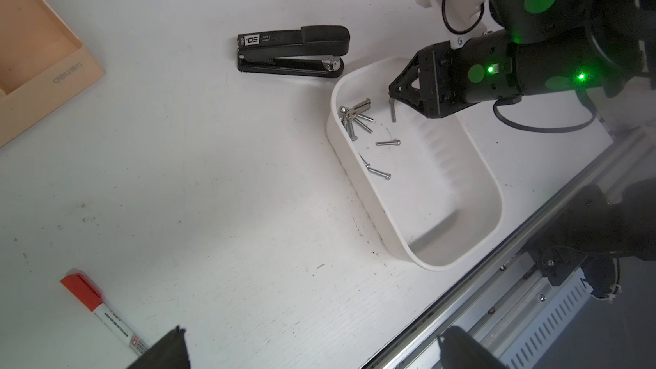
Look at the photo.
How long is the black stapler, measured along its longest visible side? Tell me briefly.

Maybe 143 mm.

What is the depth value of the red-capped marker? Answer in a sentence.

That's 260 mm.

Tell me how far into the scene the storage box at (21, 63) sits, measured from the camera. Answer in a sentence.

Its depth is about 293 mm.

